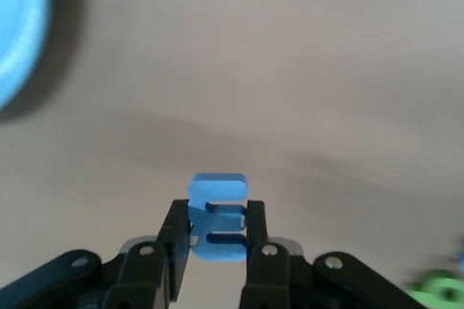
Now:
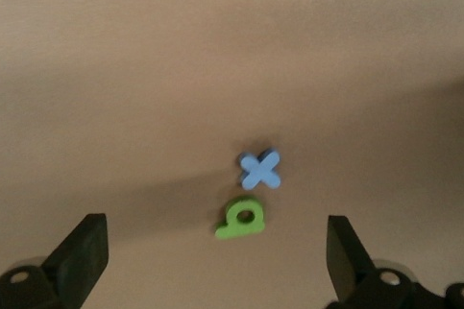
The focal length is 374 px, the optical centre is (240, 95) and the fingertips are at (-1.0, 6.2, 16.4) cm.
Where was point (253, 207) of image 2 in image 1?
out of view
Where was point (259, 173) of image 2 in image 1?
out of view
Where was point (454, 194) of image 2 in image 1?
out of view
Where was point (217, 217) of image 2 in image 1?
[412, 277]
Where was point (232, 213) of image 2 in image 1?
[438, 285]
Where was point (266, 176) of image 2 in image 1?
out of view
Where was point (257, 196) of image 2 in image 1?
out of view
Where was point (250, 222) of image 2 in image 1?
[453, 301]
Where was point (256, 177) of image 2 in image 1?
out of view
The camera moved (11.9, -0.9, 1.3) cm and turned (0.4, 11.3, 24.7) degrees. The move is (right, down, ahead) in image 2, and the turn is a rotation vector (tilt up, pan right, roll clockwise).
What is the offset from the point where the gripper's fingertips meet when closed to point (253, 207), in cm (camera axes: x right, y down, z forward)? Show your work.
Match in image 1: out of view, so can't triangulate
Estimated depth: about 23.7 cm
Right of the camera = (x - centre x) * depth / focal length = (253 - 240) * 23.7 / 374 = 0.8 cm
Down from the camera = (y - centre y) * depth / focal length = (207 - 95) * 23.7 / 374 = 7.1 cm
From the fingertips = (right, down, depth) - fingertips = (0.8, 7.1, 23.7) - (-1.0, 6.2, 16.4) = (1.8, 0.9, 7.3) cm
Between the fingers? no
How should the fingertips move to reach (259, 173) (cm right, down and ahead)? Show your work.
Match in image 1: out of view, so can't triangulate
Estimated depth: about 23.1 cm
Right of the camera = (x - centre x) * depth / focal length = (259 - 240) * 23.1 / 374 = 1.2 cm
Down from the camera = (y - centre y) * depth / focal length = (173 - 95) * 23.1 / 374 = 4.8 cm
From the fingertips = (right, down, depth) - fingertips = (1.2, 4.8, 23.1) - (-1.0, 6.2, 16.4) = (2.2, -1.4, 6.7) cm
Between the fingers? no
